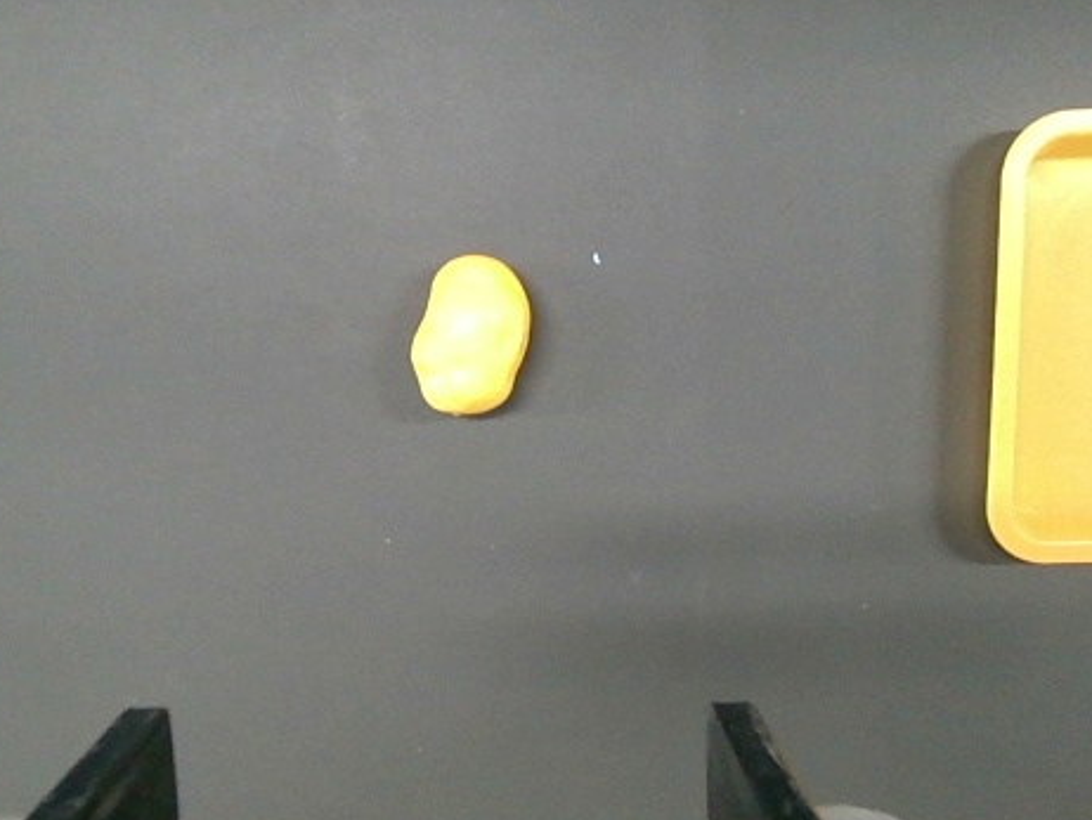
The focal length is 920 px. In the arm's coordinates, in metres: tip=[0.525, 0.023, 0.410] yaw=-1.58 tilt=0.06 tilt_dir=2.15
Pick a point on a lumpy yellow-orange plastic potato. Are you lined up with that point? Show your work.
Lumpy yellow-orange plastic potato: pixel (476, 327)
Going straight down, the gripper lands at: (517, 438)
Offset right in the image ≈ -0.021 m
Offset up in the image ≈ 0.071 m
Image right, in the arm's axes = (cos(yaw), sin(yaw)) = (cos(-1.58), sin(-1.58)) = (-0.009, -1.000)
Image up, in the arm's axes = (-sin(yaw), cos(yaw)) = (1.000, -0.009)
Move = offset right × image right + offset up × image up = -0.021 × (-0.009, -1.000) + 0.071 × (1.000, -0.009) = (0.071, 0.020) m
Goal = tip + move = (0.525, 0.023) + (0.071, 0.020) = (0.596, 0.043) m
Length of the move = √(0.071² + 0.020²) = 0.074 m
Lined up (within 0.02 m)? 0.074 ≥ 0.02, so no
